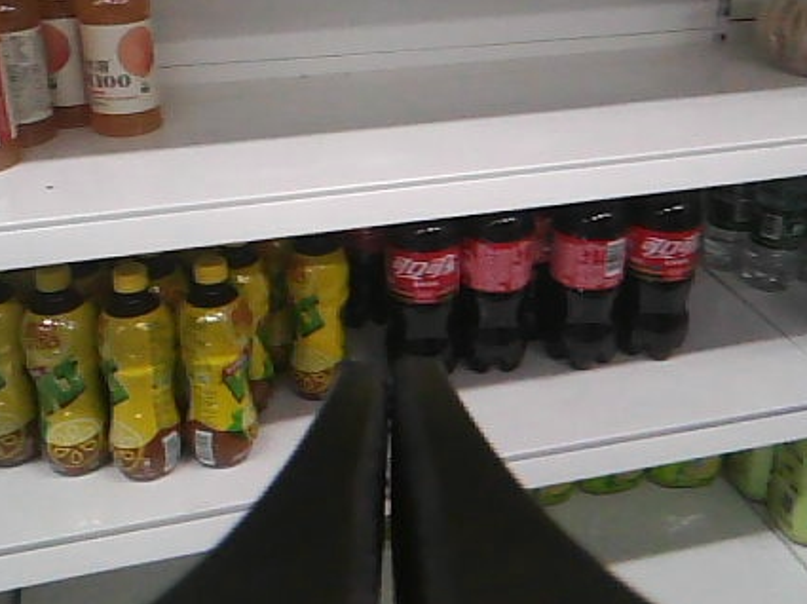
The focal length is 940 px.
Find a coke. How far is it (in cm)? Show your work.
Pixel: (663, 232)
Opposite edges: (628, 268), (691, 278)
Apparent size = √((691 − 628)² + (278 − 268)²) = 64 px
Physical size ≈ 6.9 cm
Distance from the camera = focal length × physical size ÷ apparent size = 940 × 6.9 ÷ 64 = 101.3 cm
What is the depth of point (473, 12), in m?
1.067
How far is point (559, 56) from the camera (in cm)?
109.2
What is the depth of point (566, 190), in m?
0.785
